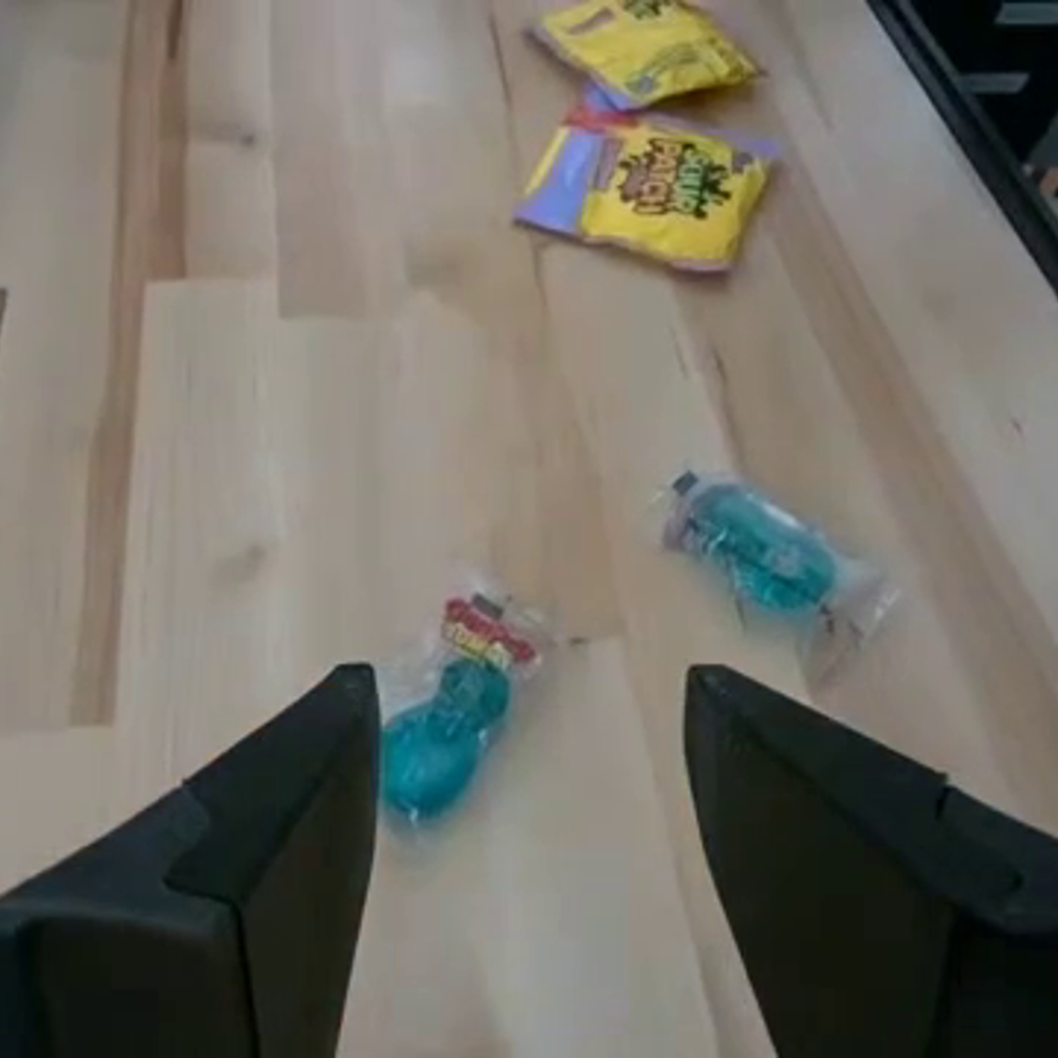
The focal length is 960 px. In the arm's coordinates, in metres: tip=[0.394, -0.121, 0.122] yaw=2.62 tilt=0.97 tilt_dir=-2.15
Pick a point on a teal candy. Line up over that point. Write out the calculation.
Teal candy: at (436, 739)
Spot straight below the gripper: (453, 949)
Gap right in the picture ≈ -0.005 m
Gap up in the picture ≈ 0.045 m
Picture right, in the arm's axes = (cos(yaw), sin(yaw)) = (cos(2.62), sin(2.62)) = (-0.867, 0.498)
Picture up, in the arm's axes = (-sin(yaw), cos(yaw)) = (-0.498, -0.867)
Move = gap right × picture right + gap up × picture up = -0.005 × (-0.867, 0.498) + 0.045 × (-0.498, -0.867) = (-0.018, -0.042) m
Goal = tip + move = (0.394, -0.121) + (-0.018, -0.042) = (0.376, -0.163) m
Distance to move = √((-0.018)² + (-0.042)²) = 0.046 m
Lined up already (within 0.02 m)? 0.046 ≥ 0.02, so no
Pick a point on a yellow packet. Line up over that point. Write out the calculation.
Yellow packet: at (692, 57)
Spot straight below the gripper: (453, 949)
Gap right in the picture ≈ 0.096 m
Gap up in the picture ≈ 0.334 m
Picture right, in the arm's axes = (cos(yaw), sin(yaw)) = (cos(2.62), sin(2.62)) = (-0.867, 0.498)
Picture up, in the arm's axes = (-sin(yaw), cos(yaw)) = (-0.498, -0.867)
Move = gap right × picture right + gap up × picture up = 0.096 × (-0.867, 0.498) + 0.334 × (-0.498, -0.867) = (-0.250, -0.242) m
Goal = tip + move = (0.394, -0.121) + (-0.250, -0.242) = (0.144, -0.363) m
Distance to move = √((-0.250)² + (-0.242)²) = 0.348 m
Lined up already (within 0.02 m)? 0.348 ≥ 0.02, so no
